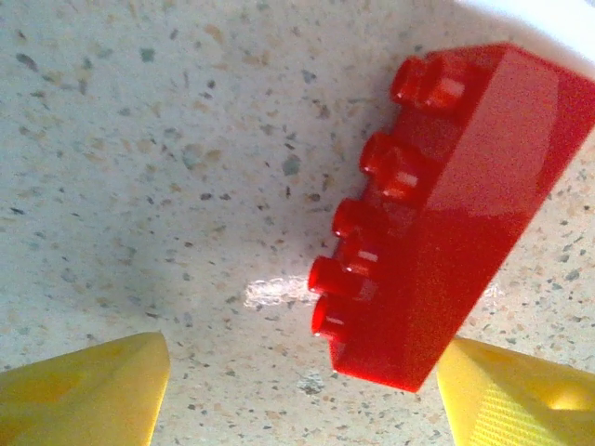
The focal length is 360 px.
The TCP reaches the white bin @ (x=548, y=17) after a tool-frame translation of 5.1 centimetres right, 7.7 centimetres up and 2.0 centimetres forward.
Measured against the claw, the red lego brick lies right.
In the camera picture, the vertical way to aim at the red lego brick is up.
